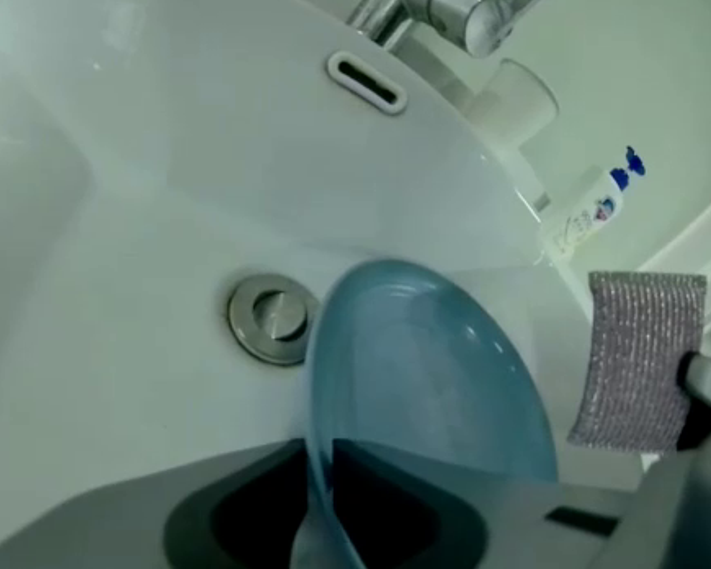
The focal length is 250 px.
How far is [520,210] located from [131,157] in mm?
315

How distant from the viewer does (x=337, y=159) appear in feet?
0.510

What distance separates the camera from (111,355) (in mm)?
77

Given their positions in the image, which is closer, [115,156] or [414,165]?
[115,156]

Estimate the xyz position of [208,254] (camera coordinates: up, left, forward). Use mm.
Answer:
(20, 88, 134)

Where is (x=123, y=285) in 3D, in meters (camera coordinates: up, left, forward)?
(0.004, 0.116, 0.094)

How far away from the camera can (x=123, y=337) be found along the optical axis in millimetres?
84

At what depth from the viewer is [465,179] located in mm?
188

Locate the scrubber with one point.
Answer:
[639, 360]

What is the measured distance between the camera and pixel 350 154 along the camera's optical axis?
15.6 cm

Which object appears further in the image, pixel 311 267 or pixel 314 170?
pixel 311 267

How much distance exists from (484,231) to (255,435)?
0.248m

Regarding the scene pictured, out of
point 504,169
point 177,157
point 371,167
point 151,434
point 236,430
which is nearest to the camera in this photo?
point 151,434

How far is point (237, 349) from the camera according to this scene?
117 millimetres

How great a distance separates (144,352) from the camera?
8.8 centimetres

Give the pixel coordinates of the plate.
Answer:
(430, 385)

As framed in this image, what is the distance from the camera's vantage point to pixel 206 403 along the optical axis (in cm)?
9.5

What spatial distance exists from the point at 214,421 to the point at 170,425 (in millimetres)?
21

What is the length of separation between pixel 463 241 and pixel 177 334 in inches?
9.30
